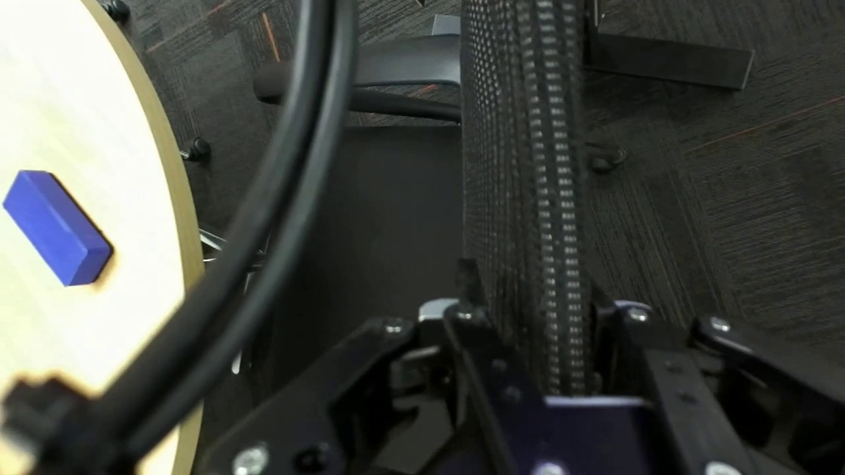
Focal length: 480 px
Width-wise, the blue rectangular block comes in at 6 centimetres.
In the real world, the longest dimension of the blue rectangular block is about 13 centimetres.
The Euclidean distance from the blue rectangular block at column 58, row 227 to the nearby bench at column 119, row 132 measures 11 centimetres.
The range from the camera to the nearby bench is 47 centimetres.
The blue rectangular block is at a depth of 47 centimetres.
